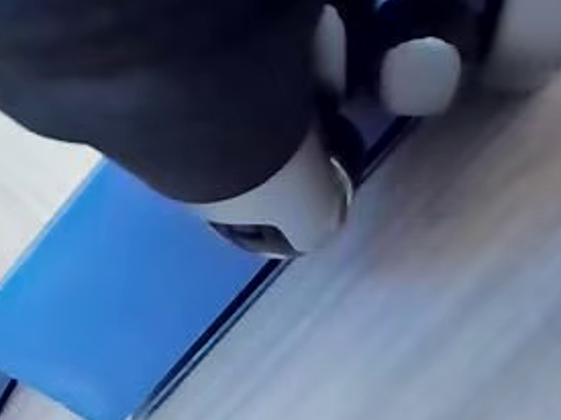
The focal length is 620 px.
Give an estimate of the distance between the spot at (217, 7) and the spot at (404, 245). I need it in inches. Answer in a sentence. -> The segment joining the spot at (217, 7) and the spot at (404, 245) has a length of 3.2 inches.
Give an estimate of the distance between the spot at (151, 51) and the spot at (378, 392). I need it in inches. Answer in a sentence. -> The segment joining the spot at (151, 51) and the spot at (378, 392) has a length of 3.0 inches.
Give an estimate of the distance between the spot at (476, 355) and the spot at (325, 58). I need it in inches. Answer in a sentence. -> The segment joining the spot at (476, 355) and the spot at (325, 58) has a length of 2.1 inches.
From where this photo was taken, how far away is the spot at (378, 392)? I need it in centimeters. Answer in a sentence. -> The depth of the spot at (378, 392) is 11.1 centimeters.
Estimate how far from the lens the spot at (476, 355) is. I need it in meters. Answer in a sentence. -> The spot at (476, 355) is at a depth of 0.098 meters.
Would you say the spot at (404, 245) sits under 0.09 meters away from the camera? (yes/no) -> no
